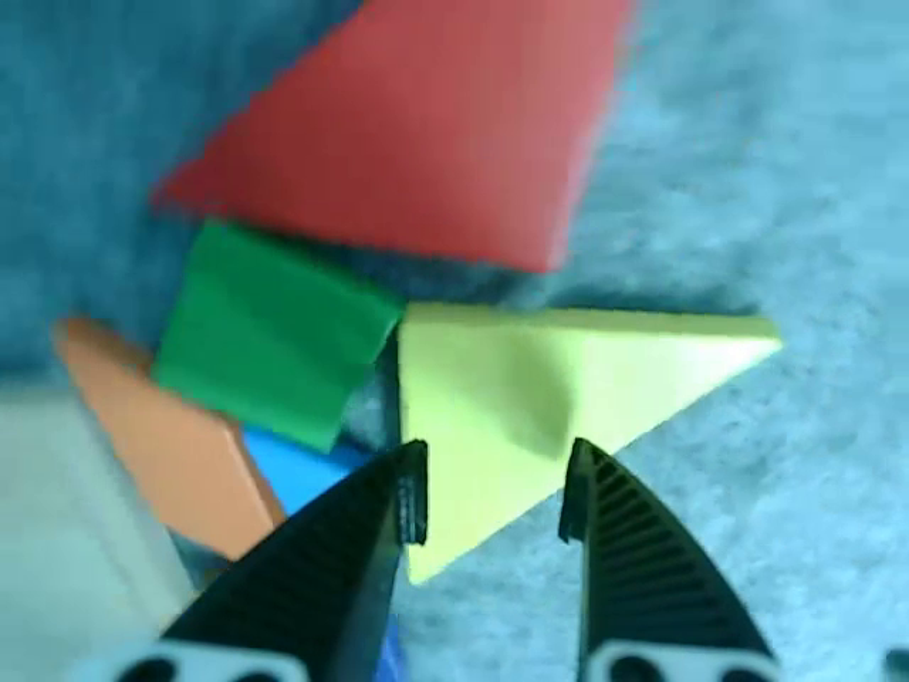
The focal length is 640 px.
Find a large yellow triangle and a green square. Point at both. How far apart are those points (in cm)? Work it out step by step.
Large yellow triangle: at (500, 387), depth ≈ 12.1 cm
Green square: at (276, 334), depth ≈ 11.5 cm
Offset in the image plane ≈ 4.2 cm
Depth offset = 12.1 - 11.5 = 0.6 cm
Straight-line distance = √(offset in the image plane² + depth offset²) = √(4.2² + 0.6²) = 4.2 cm
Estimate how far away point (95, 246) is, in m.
0.117
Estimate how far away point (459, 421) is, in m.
0.125
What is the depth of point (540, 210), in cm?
10.4
